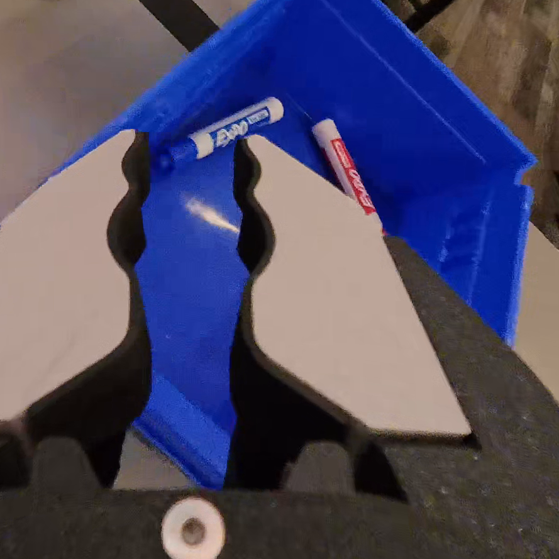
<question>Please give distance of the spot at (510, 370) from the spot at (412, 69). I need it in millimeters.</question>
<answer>329</answer>
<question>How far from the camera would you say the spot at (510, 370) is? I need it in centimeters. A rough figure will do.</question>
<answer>8</answer>
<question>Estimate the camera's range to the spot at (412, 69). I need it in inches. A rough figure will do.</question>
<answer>14</answer>
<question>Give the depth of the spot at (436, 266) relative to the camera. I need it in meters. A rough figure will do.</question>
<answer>0.37</answer>
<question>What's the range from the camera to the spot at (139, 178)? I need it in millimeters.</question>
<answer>108</answer>
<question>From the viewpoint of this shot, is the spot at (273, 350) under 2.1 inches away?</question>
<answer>no</answer>
